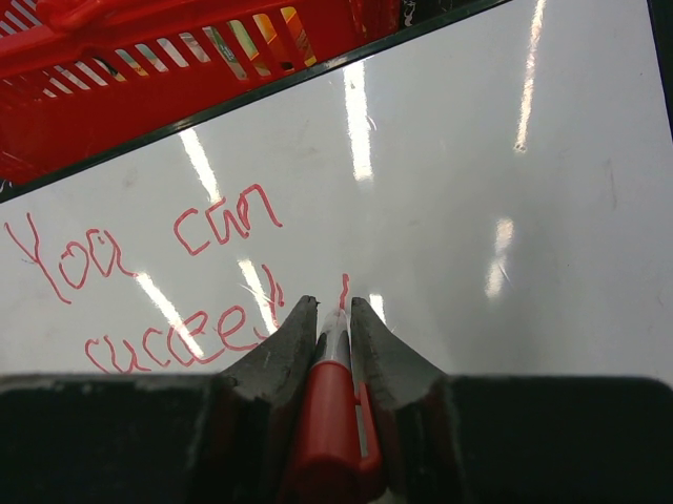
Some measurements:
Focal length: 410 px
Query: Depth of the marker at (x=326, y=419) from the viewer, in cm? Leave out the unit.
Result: 7.5
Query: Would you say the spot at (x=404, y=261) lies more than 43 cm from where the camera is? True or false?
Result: False.
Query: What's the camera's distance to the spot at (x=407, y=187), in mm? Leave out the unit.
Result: 199
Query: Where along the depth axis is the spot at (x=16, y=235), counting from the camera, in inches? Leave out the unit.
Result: 9.7
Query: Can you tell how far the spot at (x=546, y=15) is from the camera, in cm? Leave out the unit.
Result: 17.3
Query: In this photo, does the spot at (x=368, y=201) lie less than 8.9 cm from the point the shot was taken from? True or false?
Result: False.
